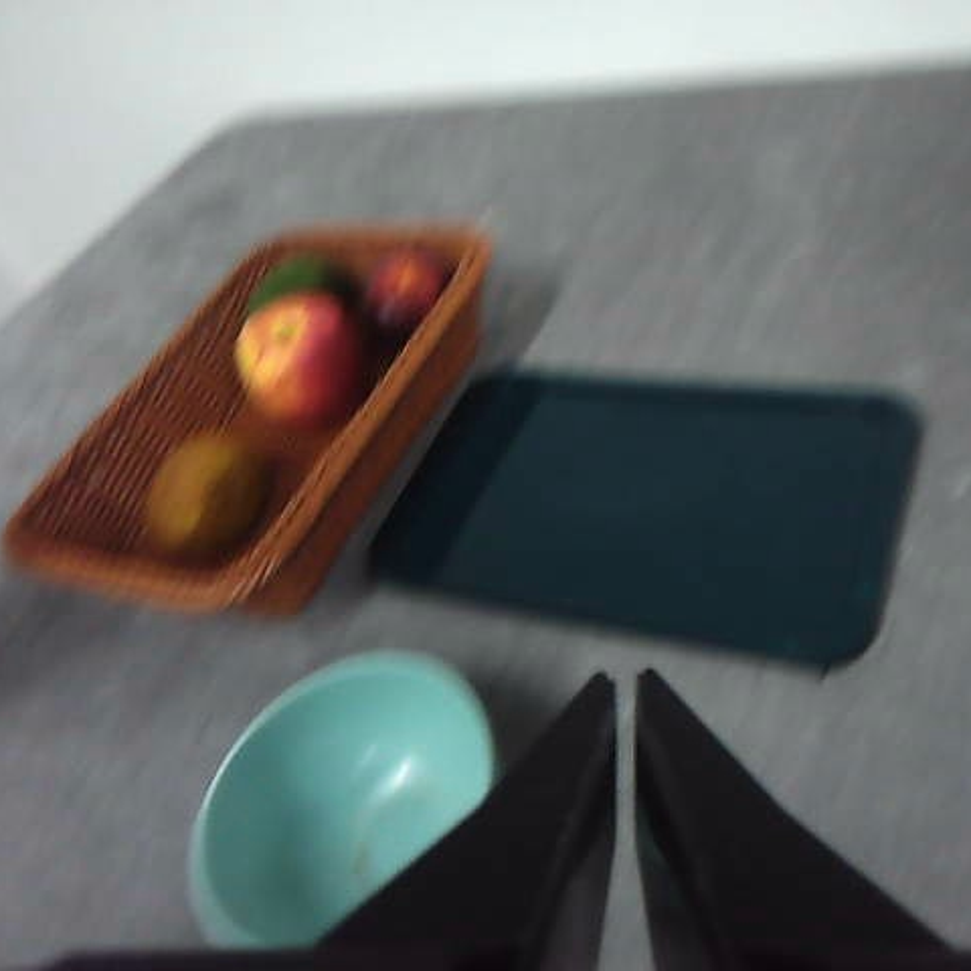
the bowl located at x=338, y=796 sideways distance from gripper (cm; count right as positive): -12.2
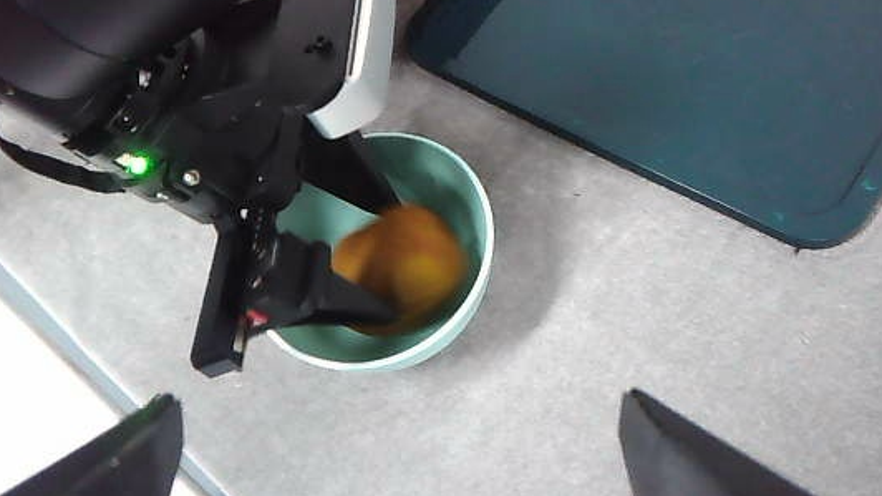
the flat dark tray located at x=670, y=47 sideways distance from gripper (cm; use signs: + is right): 14.4
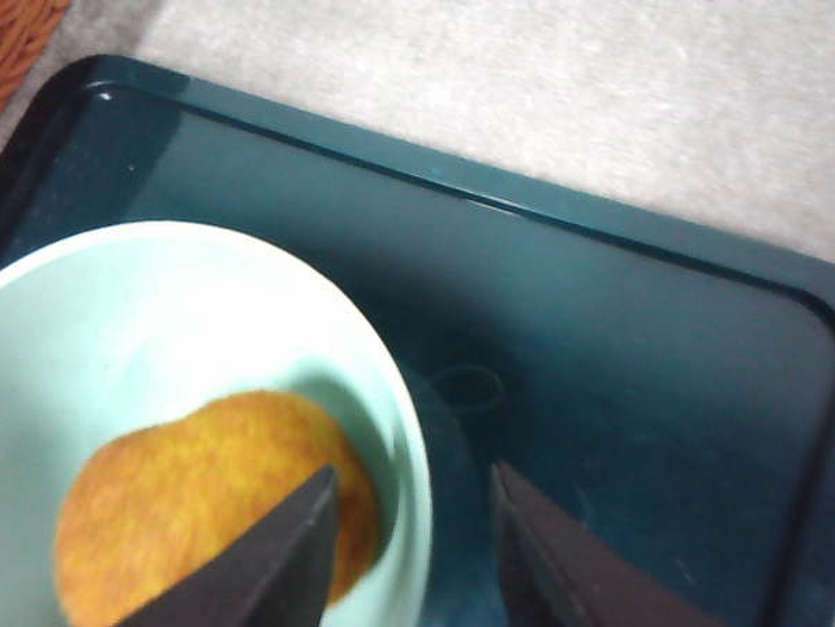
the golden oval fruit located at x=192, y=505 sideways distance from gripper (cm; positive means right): -4.6
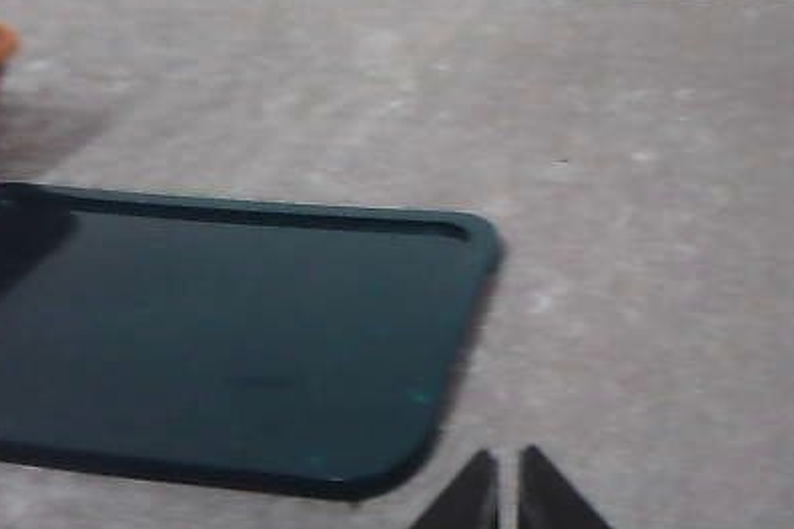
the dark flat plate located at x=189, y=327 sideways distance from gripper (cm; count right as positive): -12.0
